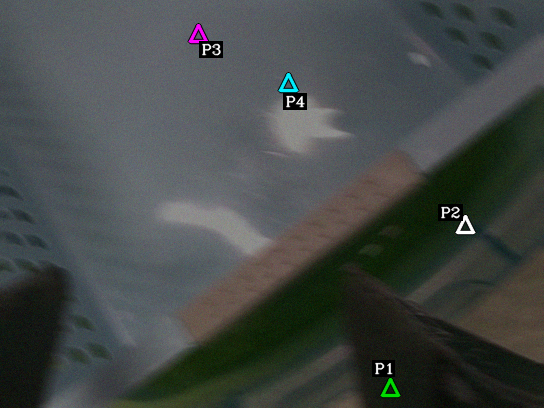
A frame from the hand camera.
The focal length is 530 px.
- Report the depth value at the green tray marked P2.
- 17.6 centimetres
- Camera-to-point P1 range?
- 10.8 centimetres
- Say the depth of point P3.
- 26.5 centimetres
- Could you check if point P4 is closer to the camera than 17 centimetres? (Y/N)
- N
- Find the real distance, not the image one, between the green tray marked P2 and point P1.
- 8.4 centimetres
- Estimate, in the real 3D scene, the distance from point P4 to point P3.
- 5.4 centimetres
